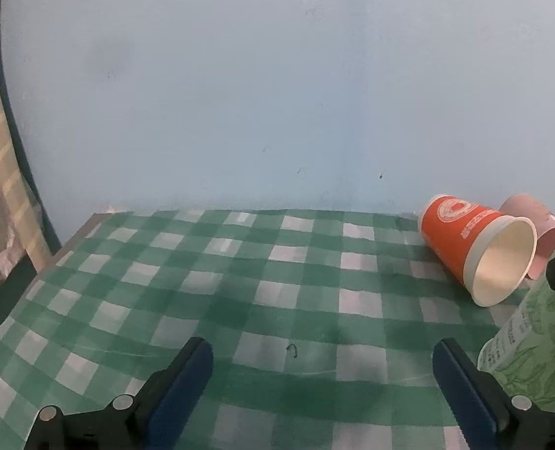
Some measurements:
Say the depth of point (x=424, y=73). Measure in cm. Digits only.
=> 28.3
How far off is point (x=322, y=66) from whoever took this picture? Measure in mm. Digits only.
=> 296
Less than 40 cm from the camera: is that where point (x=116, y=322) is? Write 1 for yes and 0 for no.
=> 1
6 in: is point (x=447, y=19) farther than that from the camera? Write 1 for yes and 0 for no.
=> 1
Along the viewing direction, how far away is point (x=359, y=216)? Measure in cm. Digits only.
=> 36.0
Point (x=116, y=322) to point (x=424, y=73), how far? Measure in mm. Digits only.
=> 396
